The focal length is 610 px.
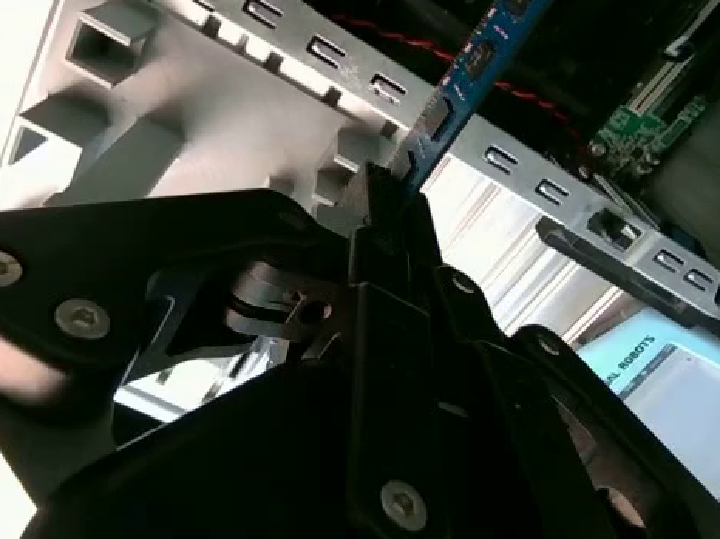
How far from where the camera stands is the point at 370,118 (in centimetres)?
36.6

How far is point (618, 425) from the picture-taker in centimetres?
11.0

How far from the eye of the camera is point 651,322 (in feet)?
1.33

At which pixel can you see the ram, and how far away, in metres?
[490, 31], 0.147 metres

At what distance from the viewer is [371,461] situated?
7.2 cm

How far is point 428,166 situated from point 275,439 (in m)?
0.10

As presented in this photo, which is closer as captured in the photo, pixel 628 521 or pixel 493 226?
pixel 628 521

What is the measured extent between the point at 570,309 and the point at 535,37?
19.6cm

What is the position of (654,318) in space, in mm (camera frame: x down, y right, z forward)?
(32, 193, 407)

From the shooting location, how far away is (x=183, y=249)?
3.76 inches

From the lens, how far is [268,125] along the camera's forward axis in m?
0.36

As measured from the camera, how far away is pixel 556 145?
213 mm

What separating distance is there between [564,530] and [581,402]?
4.3 cm

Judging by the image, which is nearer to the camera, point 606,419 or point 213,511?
point 213,511

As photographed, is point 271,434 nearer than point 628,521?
Yes

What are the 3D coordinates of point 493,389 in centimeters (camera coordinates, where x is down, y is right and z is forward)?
(1.8, 2.0, 9.4)

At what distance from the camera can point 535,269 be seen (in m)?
0.42

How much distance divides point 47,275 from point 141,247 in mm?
16
